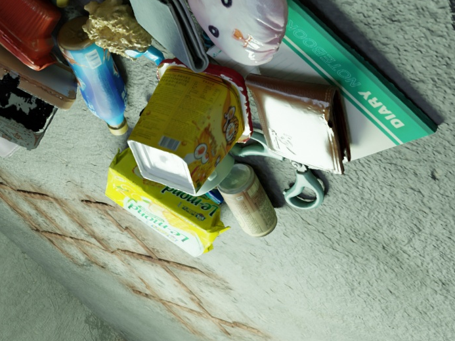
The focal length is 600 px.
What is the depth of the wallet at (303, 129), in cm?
65.7
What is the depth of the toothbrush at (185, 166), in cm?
94.3
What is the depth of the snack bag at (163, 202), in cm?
109.2
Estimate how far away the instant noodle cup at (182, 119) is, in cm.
68.8
